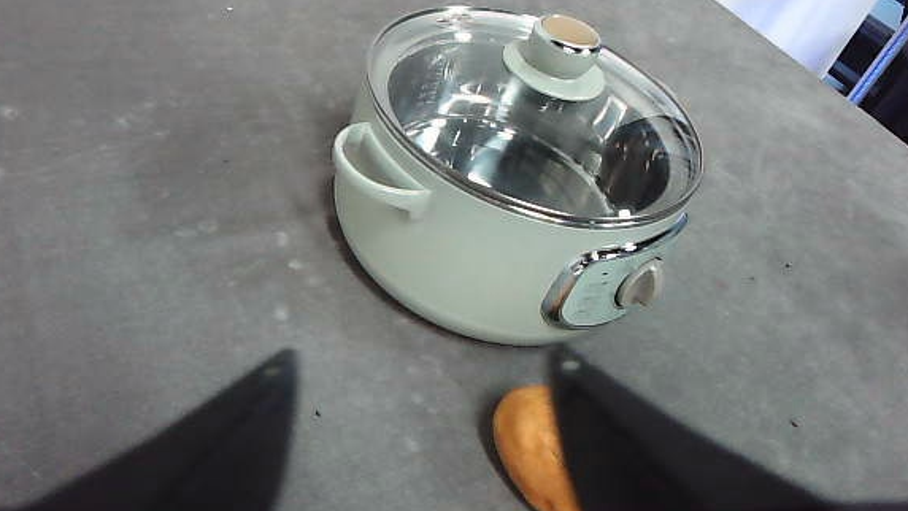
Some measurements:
Lateral offset, tool tip to the lid? Right 72 millimetres.
How far off is the lid from whoever took this picture? 500 millimetres.
